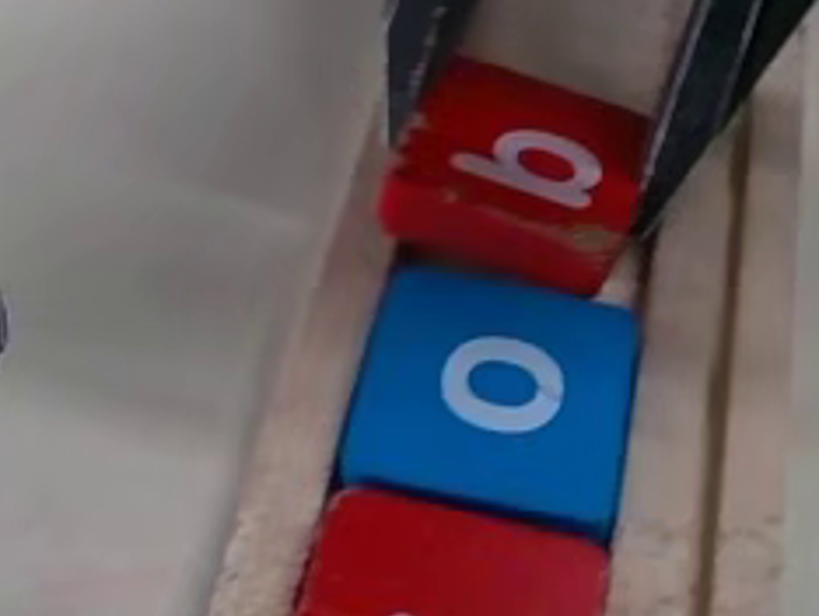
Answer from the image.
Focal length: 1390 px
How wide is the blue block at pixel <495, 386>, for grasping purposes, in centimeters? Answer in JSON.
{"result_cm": 3.1}
